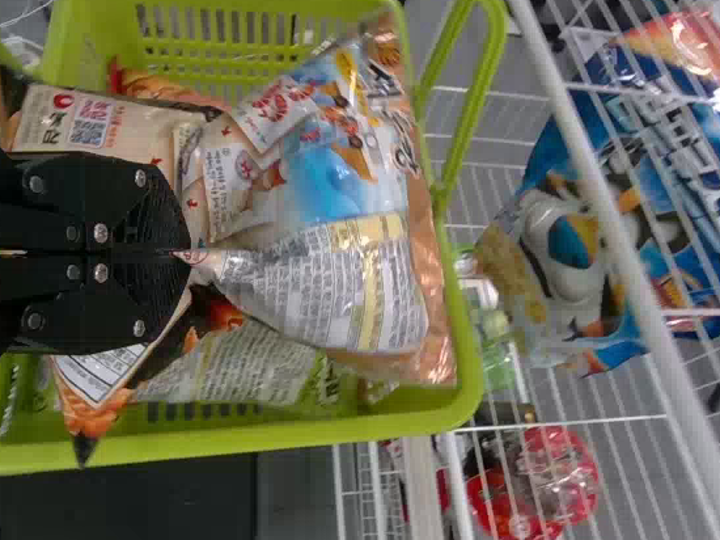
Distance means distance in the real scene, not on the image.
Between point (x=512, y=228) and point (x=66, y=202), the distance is 474 millimetres.
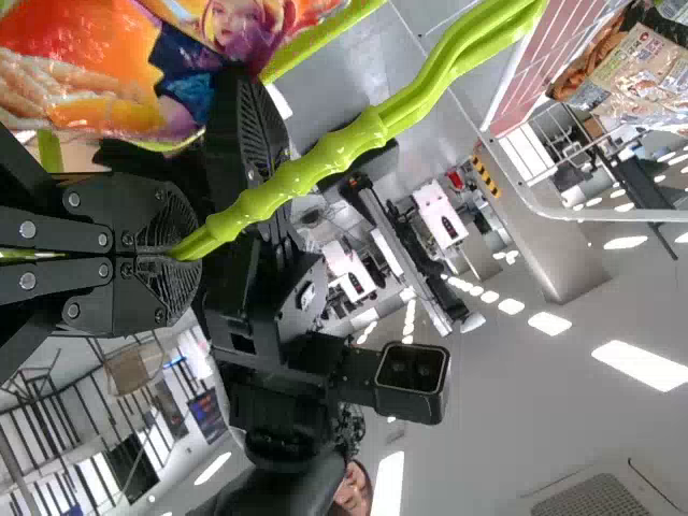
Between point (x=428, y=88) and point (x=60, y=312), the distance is 134 millimetres.
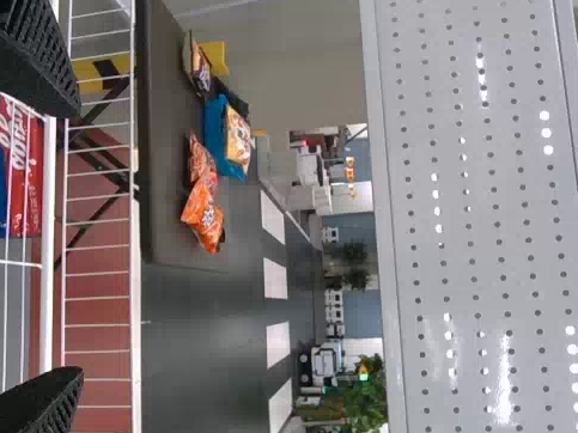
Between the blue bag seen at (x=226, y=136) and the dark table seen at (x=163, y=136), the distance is 341 millimetres.
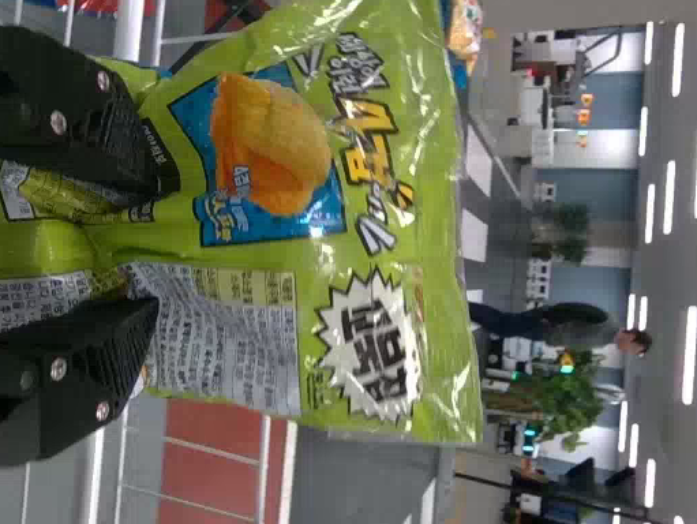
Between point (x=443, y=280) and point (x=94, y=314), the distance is 112 millimetres.
